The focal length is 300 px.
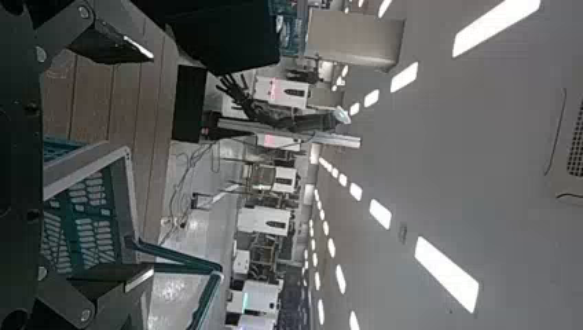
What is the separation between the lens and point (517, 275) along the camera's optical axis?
2.00m

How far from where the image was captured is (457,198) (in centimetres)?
279.7

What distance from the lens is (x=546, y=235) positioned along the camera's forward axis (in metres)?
1.85

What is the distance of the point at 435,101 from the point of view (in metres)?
3.50

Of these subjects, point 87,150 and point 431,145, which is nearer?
point 87,150

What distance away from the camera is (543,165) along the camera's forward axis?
1.92 metres

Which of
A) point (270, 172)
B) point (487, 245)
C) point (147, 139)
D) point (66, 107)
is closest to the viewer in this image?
point (66, 107)

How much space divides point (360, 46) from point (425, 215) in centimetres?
293.3

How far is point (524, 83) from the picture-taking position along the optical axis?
2.19 m

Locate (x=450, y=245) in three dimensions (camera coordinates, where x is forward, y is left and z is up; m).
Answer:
(2.784, -1.471, -0.724)

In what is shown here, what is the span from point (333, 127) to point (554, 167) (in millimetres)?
1425

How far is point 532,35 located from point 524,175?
106.4 cm

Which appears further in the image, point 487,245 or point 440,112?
point 440,112

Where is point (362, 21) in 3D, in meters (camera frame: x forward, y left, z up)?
(4.765, -1.105, 2.368)

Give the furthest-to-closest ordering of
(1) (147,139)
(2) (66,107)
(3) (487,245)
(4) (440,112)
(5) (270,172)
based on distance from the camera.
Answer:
1. (5) (270,172)
2. (4) (440,112)
3. (3) (487,245)
4. (1) (147,139)
5. (2) (66,107)

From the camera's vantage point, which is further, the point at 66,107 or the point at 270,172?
the point at 270,172

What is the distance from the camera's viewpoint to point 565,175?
1748 millimetres

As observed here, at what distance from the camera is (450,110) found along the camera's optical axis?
3159 millimetres

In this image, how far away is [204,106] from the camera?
2.49 meters

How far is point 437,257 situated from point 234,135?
228.6cm

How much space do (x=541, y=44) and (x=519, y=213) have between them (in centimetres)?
121.8

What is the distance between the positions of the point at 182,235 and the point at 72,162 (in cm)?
312.0

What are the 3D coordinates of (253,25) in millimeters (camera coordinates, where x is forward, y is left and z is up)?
(2051, 274, 989)
